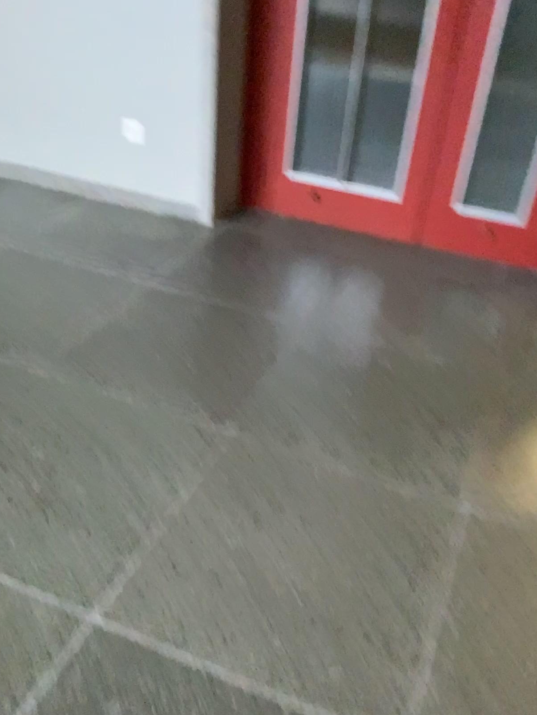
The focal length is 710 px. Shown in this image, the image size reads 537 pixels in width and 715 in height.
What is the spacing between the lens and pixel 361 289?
2.83m

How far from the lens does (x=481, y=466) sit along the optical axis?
1.99 metres

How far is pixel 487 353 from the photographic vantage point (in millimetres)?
2496

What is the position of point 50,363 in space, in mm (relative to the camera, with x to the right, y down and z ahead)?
(-698, 18, 2258)

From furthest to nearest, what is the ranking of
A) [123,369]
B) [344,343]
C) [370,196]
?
[370,196], [344,343], [123,369]

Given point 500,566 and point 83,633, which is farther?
point 500,566

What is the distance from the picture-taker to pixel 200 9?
280 cm

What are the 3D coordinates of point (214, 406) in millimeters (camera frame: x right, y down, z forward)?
(-164, 148, 2129)

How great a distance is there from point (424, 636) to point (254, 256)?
187cm

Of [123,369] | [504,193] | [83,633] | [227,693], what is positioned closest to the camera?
[227,693]

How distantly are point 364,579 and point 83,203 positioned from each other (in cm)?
240

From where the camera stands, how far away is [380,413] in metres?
2.15

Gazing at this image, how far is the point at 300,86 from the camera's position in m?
3.14

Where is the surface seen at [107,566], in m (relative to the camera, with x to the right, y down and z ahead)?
(-0.37, 0.48, 1.60)

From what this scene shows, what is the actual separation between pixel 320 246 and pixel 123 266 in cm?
88

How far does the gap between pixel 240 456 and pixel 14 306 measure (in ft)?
3.67

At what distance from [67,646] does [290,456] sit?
0.78 meters

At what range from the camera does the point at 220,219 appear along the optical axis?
10.8ft

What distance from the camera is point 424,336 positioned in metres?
2.56

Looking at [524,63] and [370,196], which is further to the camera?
[370,196]

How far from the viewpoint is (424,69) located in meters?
2.87

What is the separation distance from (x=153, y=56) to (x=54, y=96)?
1.95 feet

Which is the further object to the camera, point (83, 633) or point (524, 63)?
point (524, 63)
